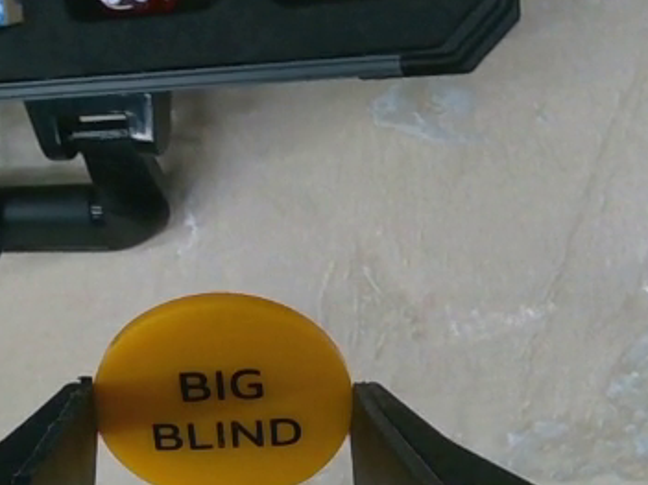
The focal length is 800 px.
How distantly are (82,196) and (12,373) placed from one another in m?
0.09

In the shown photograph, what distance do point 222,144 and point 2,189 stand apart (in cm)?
7.3

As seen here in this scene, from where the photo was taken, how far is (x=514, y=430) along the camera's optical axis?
0.27 meters

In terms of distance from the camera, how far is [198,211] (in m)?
0.26

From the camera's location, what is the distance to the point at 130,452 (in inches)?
5.65

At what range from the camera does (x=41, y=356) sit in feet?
0.95

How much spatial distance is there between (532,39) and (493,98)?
20 millimetres

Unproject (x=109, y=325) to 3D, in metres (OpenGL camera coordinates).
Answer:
(-0.077, -0.030, -0.281)

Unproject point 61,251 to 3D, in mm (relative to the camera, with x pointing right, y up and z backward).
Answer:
(-87, -3, -259)

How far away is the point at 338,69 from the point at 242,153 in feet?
0.24

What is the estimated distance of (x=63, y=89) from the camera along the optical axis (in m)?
0.20

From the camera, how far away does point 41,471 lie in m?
0.09

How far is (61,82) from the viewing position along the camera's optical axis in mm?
199

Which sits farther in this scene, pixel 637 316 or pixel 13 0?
pixel 637 316

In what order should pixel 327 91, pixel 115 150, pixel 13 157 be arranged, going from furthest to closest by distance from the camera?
pixel 13 157
pixel 327 91
pixel 115 150

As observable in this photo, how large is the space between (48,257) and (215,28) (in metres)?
0.13

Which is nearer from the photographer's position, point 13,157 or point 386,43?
point 386,43

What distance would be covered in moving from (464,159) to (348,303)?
6.0 cm

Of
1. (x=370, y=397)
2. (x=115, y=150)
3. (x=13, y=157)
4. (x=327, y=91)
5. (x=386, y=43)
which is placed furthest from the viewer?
(x=13, y=157)

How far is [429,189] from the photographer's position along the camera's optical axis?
0.819 ft

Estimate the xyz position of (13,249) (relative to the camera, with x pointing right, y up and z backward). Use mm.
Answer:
(-103, -3, -257)

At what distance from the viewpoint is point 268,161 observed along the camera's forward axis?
0.832ft

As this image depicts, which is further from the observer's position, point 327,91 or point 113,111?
point 327,91
